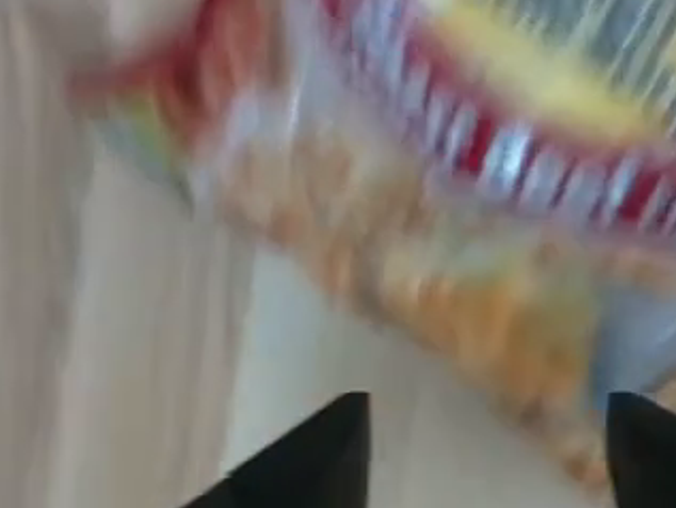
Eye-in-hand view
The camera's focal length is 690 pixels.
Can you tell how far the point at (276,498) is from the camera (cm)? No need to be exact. 7 centimeters.
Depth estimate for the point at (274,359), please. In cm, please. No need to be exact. 18 centimeters.
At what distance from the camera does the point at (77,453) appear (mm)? 191 millimeters.
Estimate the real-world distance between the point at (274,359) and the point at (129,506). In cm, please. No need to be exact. 6 centimeters.
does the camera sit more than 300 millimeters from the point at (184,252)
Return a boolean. False
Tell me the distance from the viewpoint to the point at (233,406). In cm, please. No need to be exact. 18 centimeters.
